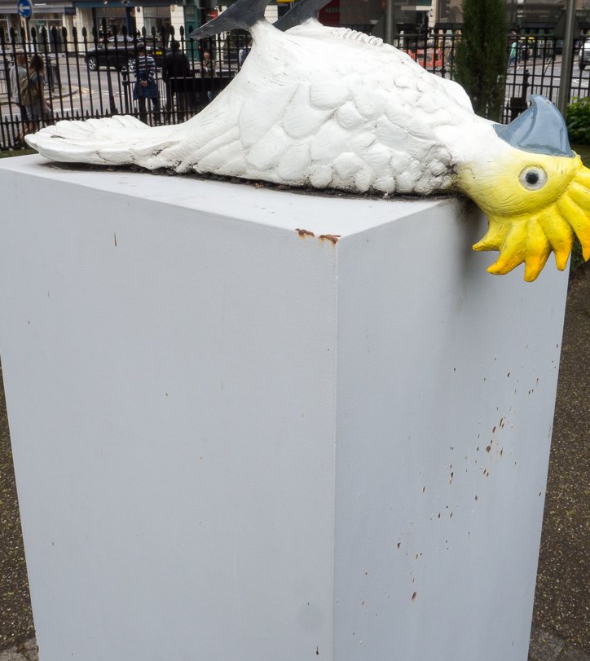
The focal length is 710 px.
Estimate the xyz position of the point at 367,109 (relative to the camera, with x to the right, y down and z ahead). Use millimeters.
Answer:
(122, -368, 1202)

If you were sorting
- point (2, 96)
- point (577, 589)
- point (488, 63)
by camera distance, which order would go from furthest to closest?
point (2, 96), point (488, 63), point (577, 589)

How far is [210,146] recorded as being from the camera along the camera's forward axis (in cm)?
136

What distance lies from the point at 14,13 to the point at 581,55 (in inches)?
1693

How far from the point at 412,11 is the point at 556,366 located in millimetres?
13893

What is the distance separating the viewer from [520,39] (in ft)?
40.7

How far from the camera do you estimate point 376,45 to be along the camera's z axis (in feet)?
4.58

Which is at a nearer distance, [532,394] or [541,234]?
[541,234]

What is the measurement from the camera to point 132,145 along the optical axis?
1.45 metres

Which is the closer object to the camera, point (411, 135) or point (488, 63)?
point (411, 135)

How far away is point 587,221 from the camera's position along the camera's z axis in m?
1.15

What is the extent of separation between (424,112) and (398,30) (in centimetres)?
1306

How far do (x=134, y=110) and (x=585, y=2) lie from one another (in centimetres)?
1652

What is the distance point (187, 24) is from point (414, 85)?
41.2 m

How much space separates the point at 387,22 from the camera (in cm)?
654

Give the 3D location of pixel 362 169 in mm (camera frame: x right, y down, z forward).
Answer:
(114, -274, 1221)

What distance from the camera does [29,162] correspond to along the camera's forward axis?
60.3 inches

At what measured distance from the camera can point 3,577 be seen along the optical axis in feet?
9.82

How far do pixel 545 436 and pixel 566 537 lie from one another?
175 cm

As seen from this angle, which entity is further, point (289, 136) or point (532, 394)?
point (532, 394)

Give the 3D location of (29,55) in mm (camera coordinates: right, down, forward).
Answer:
(-4094, -4247, 11207)

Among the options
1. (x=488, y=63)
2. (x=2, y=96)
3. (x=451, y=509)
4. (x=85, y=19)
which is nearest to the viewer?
(x=451, y=509)

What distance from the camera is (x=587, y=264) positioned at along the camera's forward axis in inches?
261
